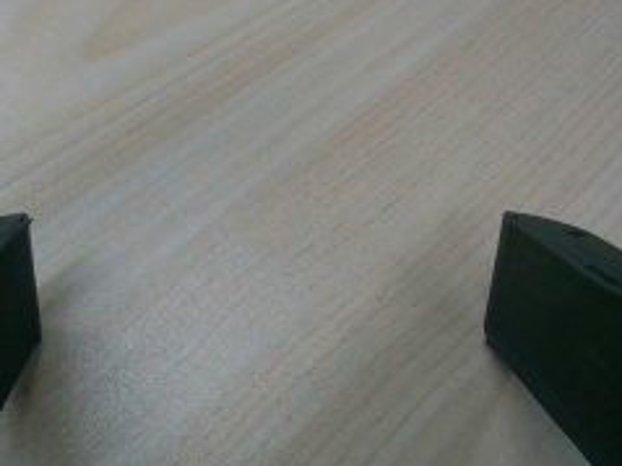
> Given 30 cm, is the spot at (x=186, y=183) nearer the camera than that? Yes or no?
Yes.
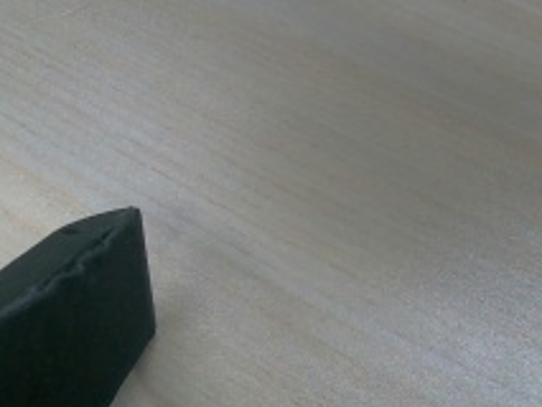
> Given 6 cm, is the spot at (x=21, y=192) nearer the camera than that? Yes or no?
No.
